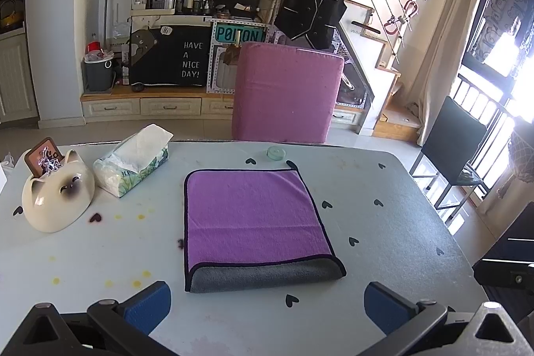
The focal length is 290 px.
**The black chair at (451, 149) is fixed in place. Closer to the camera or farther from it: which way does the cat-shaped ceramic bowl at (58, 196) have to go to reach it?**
farther

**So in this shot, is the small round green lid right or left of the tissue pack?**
right

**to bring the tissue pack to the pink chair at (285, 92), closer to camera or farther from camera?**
farther

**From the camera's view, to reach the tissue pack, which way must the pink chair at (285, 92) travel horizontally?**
left

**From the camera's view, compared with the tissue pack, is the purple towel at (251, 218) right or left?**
right

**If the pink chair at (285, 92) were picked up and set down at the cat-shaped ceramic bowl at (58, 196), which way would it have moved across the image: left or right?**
left

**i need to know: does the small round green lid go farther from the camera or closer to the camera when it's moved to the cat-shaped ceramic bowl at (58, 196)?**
closer

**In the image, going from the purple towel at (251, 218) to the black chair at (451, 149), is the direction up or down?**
up

